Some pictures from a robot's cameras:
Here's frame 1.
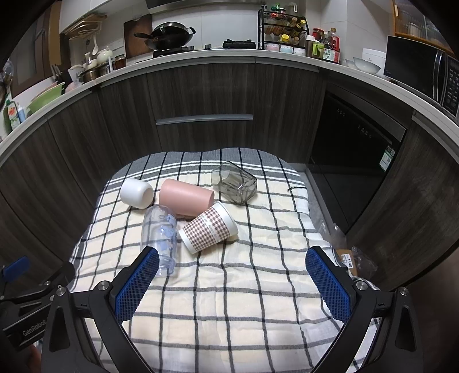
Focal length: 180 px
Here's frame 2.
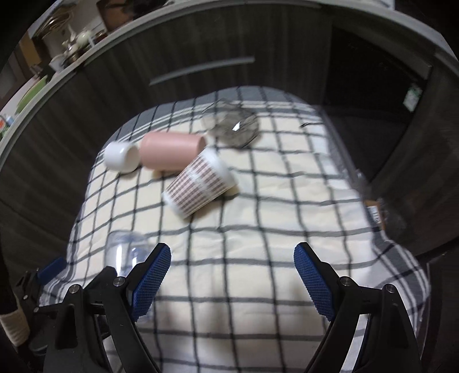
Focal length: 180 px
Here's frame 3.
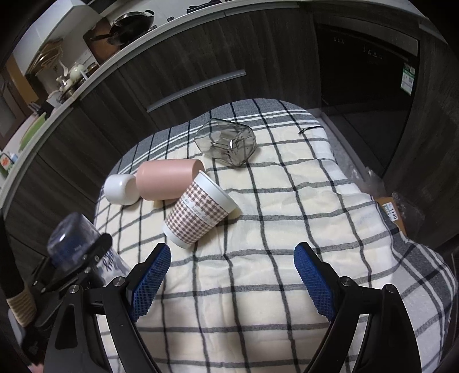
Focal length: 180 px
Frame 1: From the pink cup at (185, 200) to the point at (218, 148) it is 81.8 cm.
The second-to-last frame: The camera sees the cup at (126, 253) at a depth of 24.7 cm.
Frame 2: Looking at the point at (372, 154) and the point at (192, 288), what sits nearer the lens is the point at (192, 288).
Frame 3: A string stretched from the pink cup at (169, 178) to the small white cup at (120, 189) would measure 12.7 cm.
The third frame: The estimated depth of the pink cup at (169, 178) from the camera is 25.7 cm.
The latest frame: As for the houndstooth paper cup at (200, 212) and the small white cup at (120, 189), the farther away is the small white cup.
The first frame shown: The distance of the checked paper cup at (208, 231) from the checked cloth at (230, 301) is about 12.6 cm.
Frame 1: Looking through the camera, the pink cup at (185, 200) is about 34.1 cm away.
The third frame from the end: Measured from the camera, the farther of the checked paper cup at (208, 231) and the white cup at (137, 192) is the white cup.
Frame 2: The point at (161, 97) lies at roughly 86.8 cm from the camera.
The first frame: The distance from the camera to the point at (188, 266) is 30.0 cm.
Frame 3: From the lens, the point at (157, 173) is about 26.0 cm away.
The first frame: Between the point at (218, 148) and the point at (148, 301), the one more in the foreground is the point at (148, 301).
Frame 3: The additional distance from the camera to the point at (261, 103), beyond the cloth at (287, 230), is 17.2 cm.
